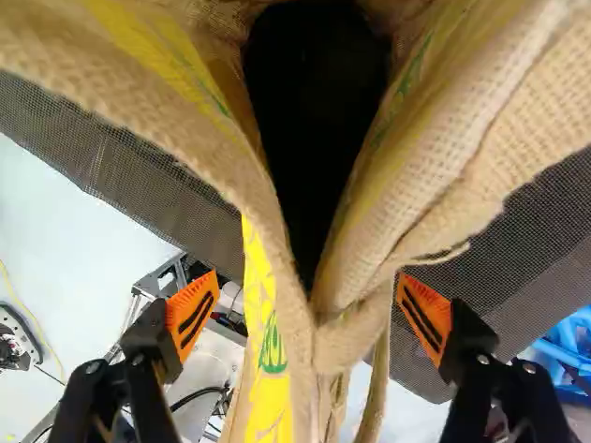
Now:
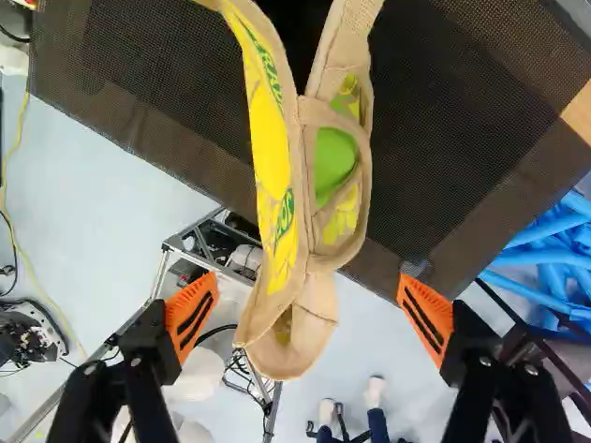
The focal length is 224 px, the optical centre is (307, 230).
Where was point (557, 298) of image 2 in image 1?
[568, 350]
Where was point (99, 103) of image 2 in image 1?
[53, 130]
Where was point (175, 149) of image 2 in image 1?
[145, 193]
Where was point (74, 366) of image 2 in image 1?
[48, 375]
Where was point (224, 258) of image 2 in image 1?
hidden
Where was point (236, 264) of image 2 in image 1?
[221, 306]
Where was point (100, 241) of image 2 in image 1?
[79, 252]
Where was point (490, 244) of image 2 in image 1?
[527, 333]
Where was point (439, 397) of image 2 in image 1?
[432, 436]
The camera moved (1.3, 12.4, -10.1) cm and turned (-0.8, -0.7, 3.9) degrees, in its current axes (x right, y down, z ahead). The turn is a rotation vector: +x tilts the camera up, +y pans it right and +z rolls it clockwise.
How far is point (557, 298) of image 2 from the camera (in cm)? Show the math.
Same point in image 1: (568, 350)
Lens distortion: too large to triangulate
Estimated depth ≈ 106.4 cm
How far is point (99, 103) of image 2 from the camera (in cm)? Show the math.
Same point in image 1: (53, 130)
Lens distortion: too large to triangulate
Estimated depth ≈ 45.1 cm
